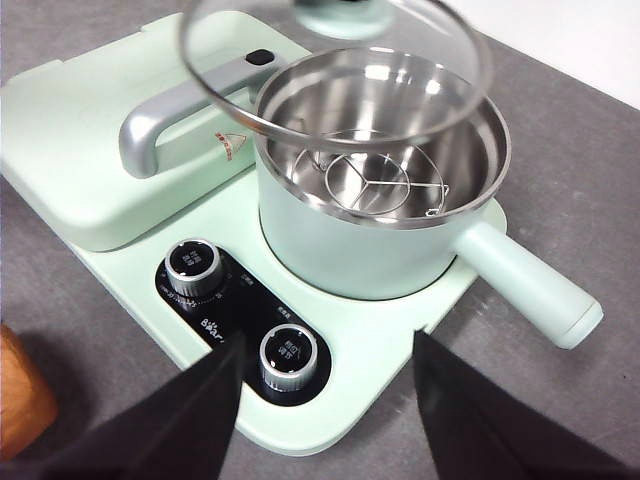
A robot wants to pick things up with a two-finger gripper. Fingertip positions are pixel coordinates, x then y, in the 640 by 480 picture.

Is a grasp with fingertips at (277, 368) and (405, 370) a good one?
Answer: No

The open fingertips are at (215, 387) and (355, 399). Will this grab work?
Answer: No

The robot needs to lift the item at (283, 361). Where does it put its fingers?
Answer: [[242, 361], [332, 361]]

